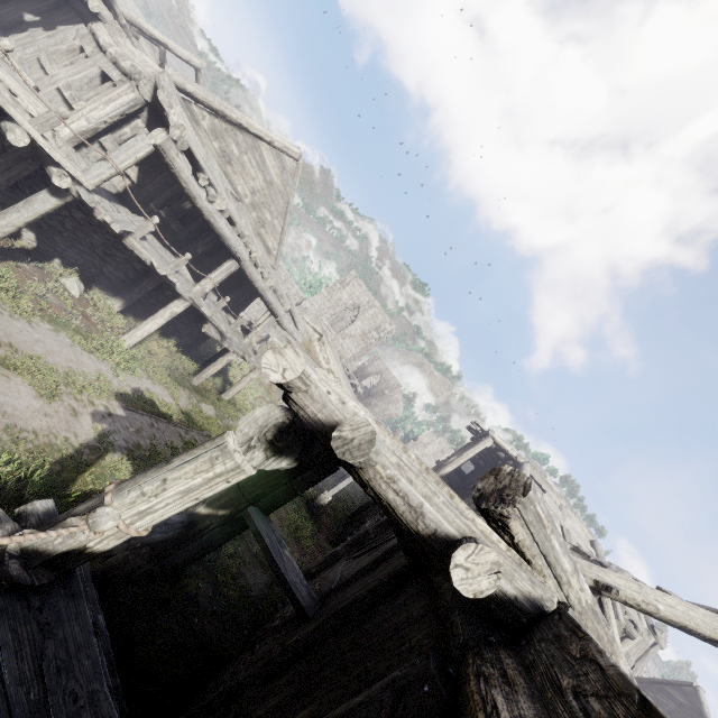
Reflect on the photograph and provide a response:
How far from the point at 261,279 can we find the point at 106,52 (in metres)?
7.68

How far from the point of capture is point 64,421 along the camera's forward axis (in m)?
7.01

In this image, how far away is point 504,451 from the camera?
776 inches

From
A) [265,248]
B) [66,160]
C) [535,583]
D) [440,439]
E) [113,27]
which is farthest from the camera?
[440,439]

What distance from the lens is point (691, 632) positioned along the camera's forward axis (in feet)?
20.0

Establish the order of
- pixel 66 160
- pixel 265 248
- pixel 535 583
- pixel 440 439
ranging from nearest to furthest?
1. pixel 535 583
2. pixel 66 160
3. pixel 265 248
4. pixel 440 439

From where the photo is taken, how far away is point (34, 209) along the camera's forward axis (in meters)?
7.84

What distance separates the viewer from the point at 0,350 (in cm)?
664

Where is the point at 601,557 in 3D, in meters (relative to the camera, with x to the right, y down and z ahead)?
(10.96, 8.94, 16.20)

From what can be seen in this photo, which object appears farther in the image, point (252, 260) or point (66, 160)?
point (252, 260)

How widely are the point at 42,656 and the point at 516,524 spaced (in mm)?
3423

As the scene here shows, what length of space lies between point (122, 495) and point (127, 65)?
12.1 m

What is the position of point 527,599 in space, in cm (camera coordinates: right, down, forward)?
(110, 157, 234)

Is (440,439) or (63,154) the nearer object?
(63,154)

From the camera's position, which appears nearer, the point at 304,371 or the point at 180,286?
the point at 304,371

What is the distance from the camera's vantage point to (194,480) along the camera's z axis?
2.82m

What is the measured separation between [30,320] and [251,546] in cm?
851

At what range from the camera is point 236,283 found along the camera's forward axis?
59.1ft

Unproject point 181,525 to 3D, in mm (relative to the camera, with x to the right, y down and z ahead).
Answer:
(-2320, 2173, 4684)

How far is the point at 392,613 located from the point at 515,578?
1951 millimetres

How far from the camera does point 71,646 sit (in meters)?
2.67

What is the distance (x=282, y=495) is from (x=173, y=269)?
7.91 meters

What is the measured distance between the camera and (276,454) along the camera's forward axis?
2973mm
